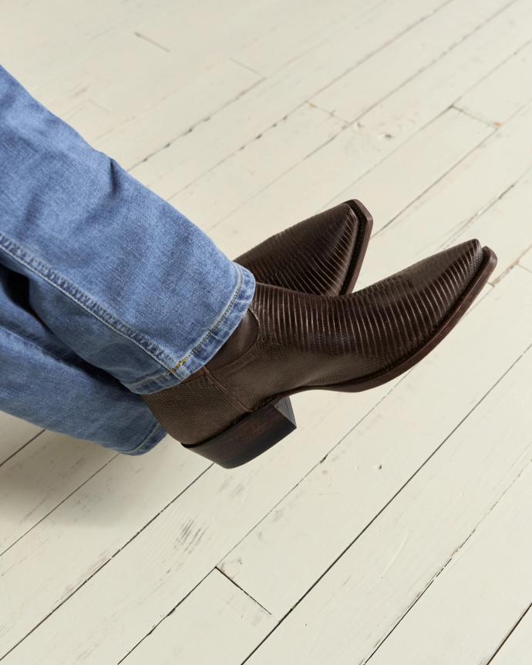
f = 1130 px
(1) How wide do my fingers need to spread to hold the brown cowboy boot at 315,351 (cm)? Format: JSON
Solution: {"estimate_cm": 9.4}
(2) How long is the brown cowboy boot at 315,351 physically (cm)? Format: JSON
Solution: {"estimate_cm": 29.0}
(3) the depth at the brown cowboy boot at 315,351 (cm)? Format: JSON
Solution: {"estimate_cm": 88.0}
